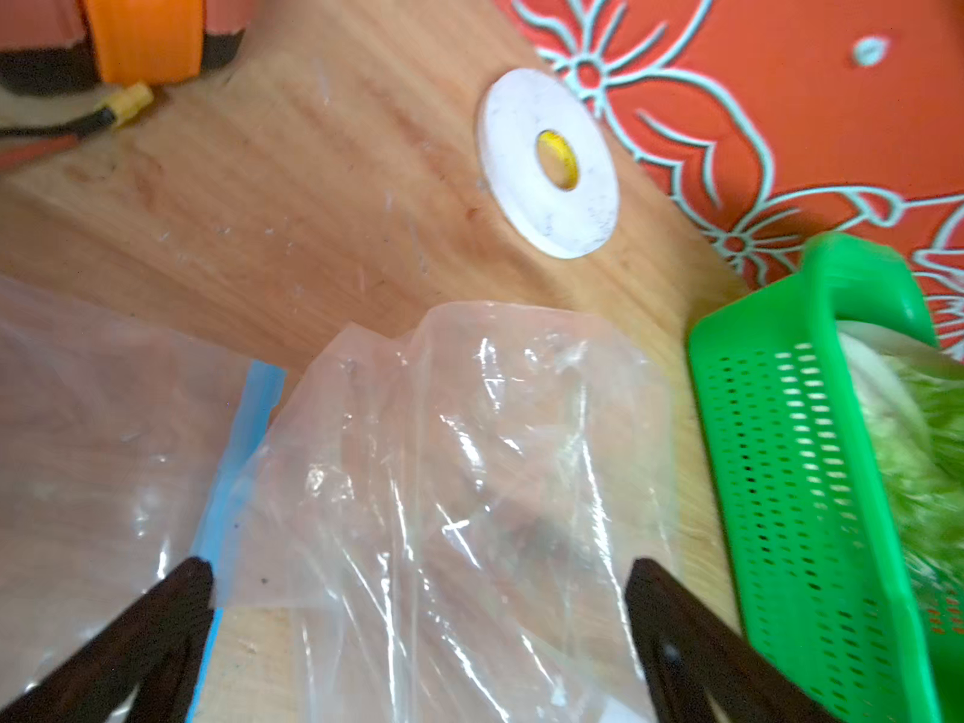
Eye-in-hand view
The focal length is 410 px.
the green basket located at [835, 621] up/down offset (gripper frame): Down by 15.6 cm.
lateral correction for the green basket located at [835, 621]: Right.
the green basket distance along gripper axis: 8.3 cm.
